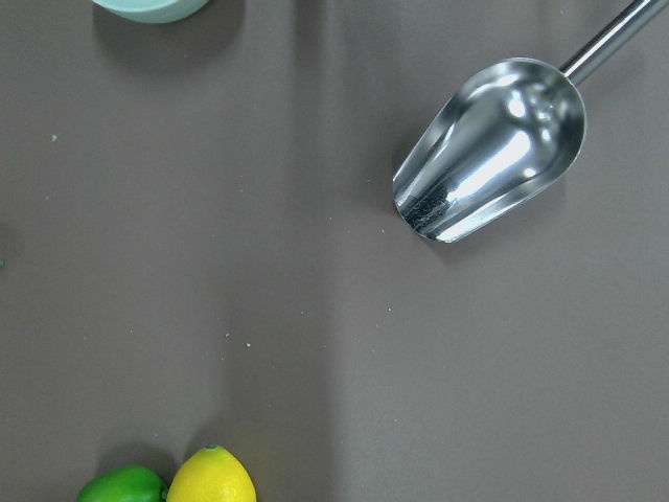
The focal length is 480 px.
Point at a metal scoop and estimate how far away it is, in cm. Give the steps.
Position in the image: (491, 153)
Opposite edges: (489, 67), (579, 151)
Size in pixels = √((579 - 489)² + (151 - 67)²) = 123 px
Real size ≈ 9.0 cm
Distance from the camera = focal length · real size / size in pixels = 480 · 9.0 / 123 = 35.1 cm
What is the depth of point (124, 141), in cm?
41.6
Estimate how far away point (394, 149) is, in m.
0.396
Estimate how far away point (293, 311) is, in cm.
39.6
